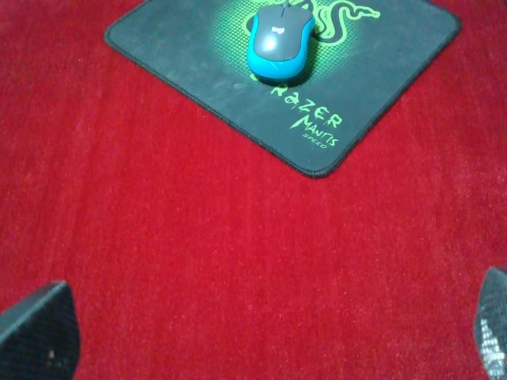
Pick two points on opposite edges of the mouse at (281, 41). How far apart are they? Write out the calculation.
Actual size: about 5.4 cm
Opposite edges: (249, 35), (307, 47)
Apparent size = sqrt((307 - 249)^2 + (47 - 35)^2) = 59 px
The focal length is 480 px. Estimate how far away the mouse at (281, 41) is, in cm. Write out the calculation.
Depth = focal length * actual size / apparent size = 480 * 5.4 / 59 = 43.9 cm
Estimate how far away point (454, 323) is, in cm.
10.7
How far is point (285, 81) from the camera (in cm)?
44.6
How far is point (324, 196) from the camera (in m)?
0.388
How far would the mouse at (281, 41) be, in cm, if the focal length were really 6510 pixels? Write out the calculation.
Depth = focal length * actual size / apparent size = 6510 * 5.4 / 59 = 595.8 cm
